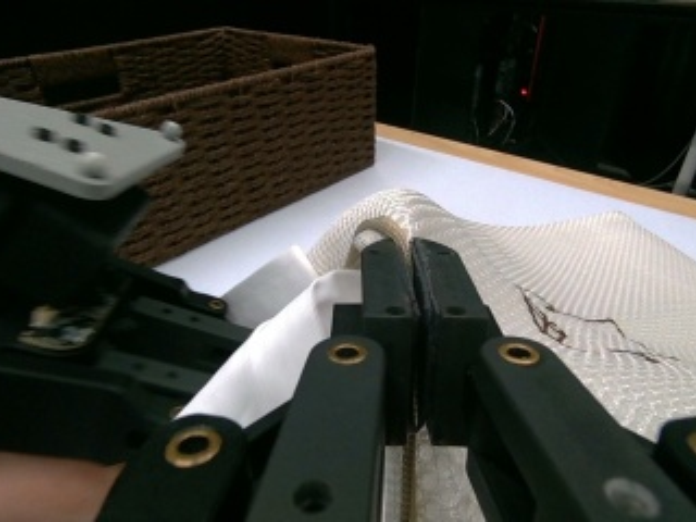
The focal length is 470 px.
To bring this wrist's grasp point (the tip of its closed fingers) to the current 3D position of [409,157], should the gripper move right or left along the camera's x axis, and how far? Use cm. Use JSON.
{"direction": "right", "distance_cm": 5.7}

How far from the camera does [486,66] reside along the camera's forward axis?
154.4 centimetres

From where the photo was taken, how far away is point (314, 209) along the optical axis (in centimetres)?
43.4

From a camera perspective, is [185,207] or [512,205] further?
[512,205]

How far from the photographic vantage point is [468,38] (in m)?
1.370

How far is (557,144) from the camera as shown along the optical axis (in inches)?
67.35

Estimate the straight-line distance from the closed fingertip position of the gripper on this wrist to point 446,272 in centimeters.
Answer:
2.2

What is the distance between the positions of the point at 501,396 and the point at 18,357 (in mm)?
123

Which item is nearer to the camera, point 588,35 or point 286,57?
point 286,57

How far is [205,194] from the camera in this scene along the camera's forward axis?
373 mm

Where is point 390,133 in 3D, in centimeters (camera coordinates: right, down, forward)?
(5.4, -16.1, 59.6)

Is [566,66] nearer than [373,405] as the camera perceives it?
No

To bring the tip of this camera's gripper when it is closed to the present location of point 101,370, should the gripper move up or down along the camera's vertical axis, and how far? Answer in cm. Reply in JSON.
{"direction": "down", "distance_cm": 2.4}

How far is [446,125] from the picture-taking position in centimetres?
154.2

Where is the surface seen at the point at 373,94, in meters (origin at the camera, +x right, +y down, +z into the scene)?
(0.025, -0.166, 0.472)

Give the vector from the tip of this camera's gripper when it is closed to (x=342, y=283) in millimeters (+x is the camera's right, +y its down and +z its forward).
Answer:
(-14, 0, 14)

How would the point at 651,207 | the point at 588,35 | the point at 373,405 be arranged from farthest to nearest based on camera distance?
the point at 588,35
the point at 651,207
the point at 373,405

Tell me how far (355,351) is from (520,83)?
2023 millimetres

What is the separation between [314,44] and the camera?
501 millimetres

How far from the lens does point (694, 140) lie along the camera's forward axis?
1.352m

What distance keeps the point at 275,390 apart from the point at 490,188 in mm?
386

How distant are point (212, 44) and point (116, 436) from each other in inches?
22.60

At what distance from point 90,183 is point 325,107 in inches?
13.62

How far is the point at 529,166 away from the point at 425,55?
1.079m

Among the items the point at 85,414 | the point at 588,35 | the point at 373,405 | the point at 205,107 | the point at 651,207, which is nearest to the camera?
the point at 373,405

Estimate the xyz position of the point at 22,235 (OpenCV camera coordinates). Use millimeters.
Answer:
(-82, -6, 122)

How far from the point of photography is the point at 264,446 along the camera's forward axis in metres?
0.065
